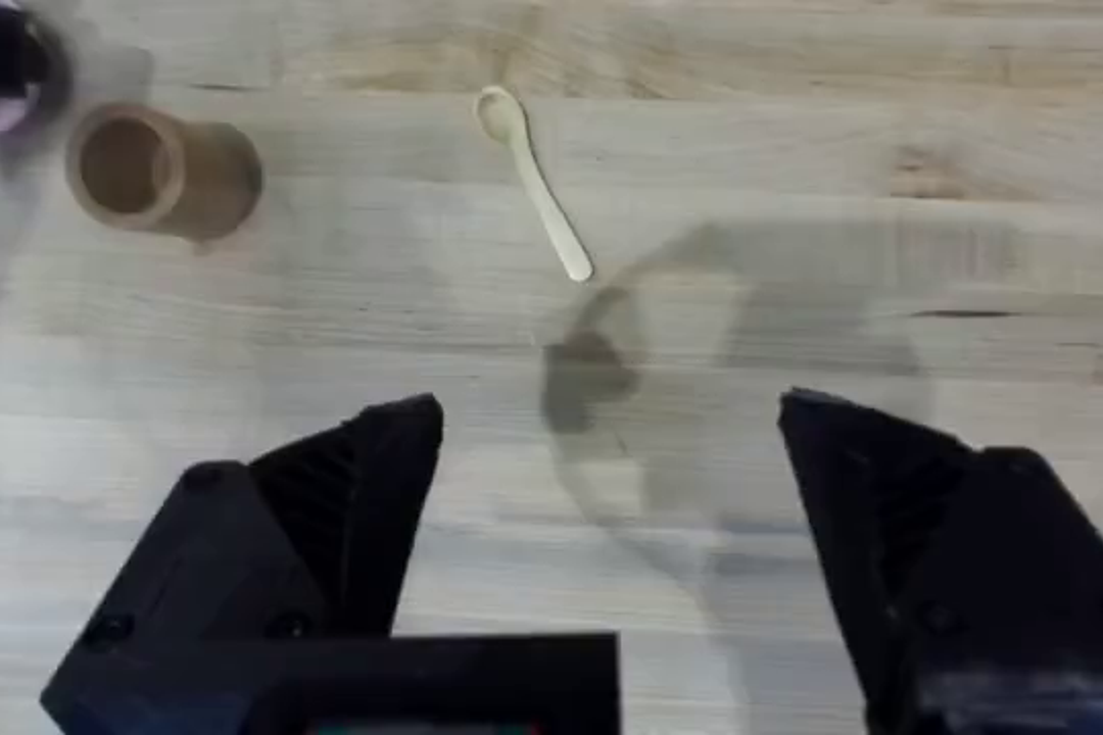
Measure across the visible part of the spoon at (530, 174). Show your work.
Physical size ≈ 11.1 cm
Edges: (488, 89), (584, 281)
Size in pixels = sqrt((584 - 488)^2 + (281 - 89)^2) = 215 px
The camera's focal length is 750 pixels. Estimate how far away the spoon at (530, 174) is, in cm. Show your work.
Depth = focal length * physical size / size in pixels = 750 * 11.1 / 215 = 38.7 cm
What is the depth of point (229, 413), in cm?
40.8
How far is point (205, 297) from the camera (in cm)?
40.3
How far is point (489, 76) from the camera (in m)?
0.387
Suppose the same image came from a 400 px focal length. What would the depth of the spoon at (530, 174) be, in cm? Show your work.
Depth = focal length * physical size / size in pixels = 400 * 11.1 / 215 = 20.7 cm
